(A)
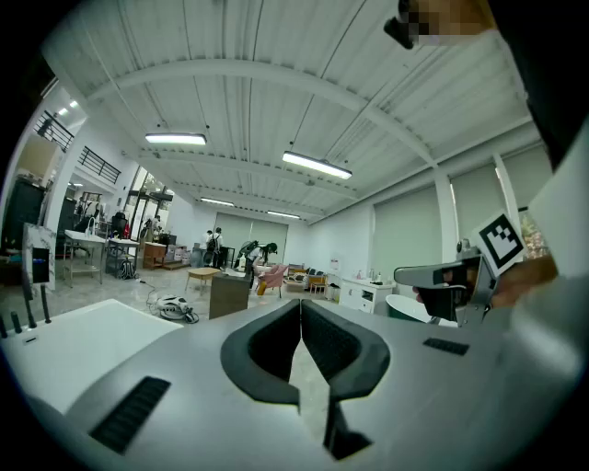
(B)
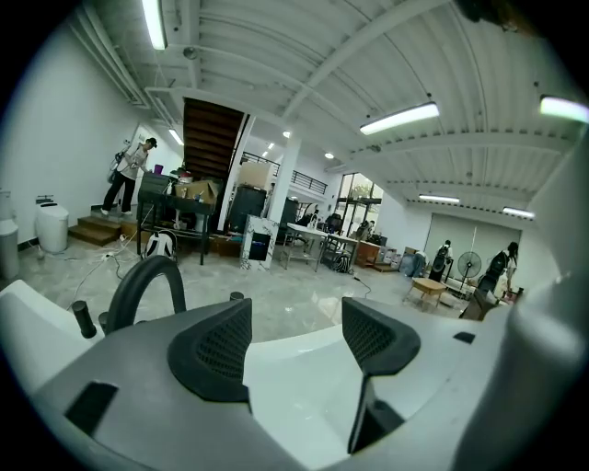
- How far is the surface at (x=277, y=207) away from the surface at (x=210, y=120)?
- 245 cm.
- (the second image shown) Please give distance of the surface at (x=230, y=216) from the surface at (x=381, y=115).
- 319 cm.
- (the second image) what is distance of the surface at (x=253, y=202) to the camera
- 257 cm.
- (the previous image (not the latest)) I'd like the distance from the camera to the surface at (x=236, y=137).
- 195 cm.
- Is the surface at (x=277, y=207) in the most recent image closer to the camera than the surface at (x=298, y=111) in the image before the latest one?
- Nope.
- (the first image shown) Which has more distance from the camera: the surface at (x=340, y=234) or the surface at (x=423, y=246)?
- The surface at (x=340, y=234).
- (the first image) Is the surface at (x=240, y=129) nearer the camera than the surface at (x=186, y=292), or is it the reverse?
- The surface at (x=240, y=129).
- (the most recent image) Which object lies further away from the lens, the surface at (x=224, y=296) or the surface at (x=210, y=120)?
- The surface at (x=210, y=120).
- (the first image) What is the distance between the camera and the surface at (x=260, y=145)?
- 214 cm.
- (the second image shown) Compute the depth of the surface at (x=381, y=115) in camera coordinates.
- 161 cm.
